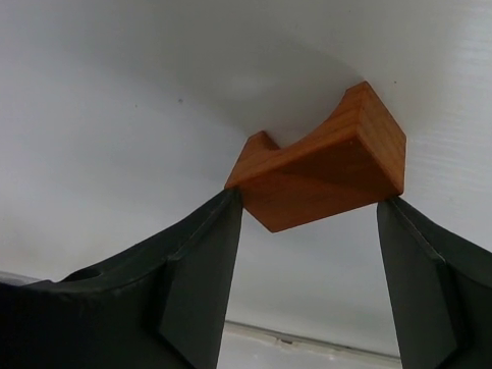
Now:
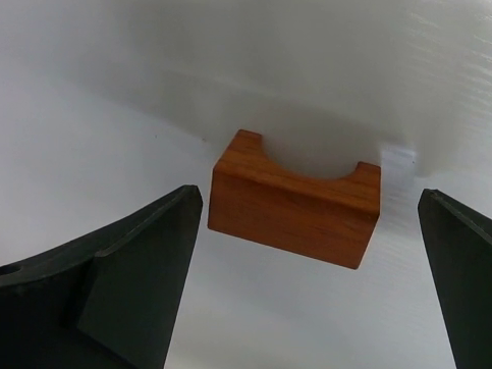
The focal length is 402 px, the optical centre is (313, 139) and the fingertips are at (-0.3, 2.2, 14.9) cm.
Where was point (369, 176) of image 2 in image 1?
[351, 100]
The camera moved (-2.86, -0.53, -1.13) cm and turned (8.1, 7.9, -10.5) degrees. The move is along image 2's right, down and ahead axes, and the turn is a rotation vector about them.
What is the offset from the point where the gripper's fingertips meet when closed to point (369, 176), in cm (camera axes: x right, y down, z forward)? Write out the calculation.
In image 1: (351, 100)
Lens distortion: small
With the camera's turn undone = (351, 100) rotated by (-8.1, -7.9, 10.5) degrees = (297, 159)
Disparity in x = 297 − 369 = -72 px
Pixels from centre = 297 − 313 = -16 px
Depth = (focal length × move right − pixels from centre × move ahead) ÷ disparity = (402 × (-2.86) − (-16) × (-1.13)) ÷ (-72) = (-1149.72 − 18.08) ÷ (-72) = -1167.8 ÷ (-72) = 16.2 cm
Right of the camera = (x − centre x) × depth ÷ focal length = (369 − 313) × 16.2 ÷ 402 = 2.3 cm
Down from the camera = (y − centre y) × depth ÷ focal length = (176 − 139) × 16.2 ÷ 402 = 1.5 cm
Offset = (right, down, depth) − fingertips = (2.3, 1.5, 16.2) − (-0.3, 2.2, 14.9) = (2.6, -0.7, 1.3) cm
Between the fingers? maybe
